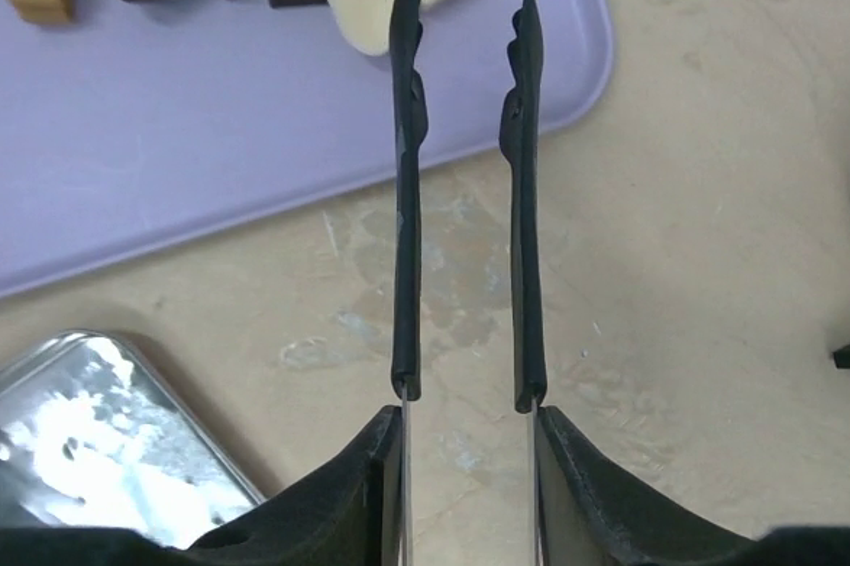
Suppose two copies of the lilac tray located at (62, 148) slid sideways at the same speed in opposite directions. Which way, right or left, is the one that exits the photo first going? Answer: left
Is a rightward sweep from the image centre the one that risks meeting the lilac tray located at (62, 148)? Answer: no
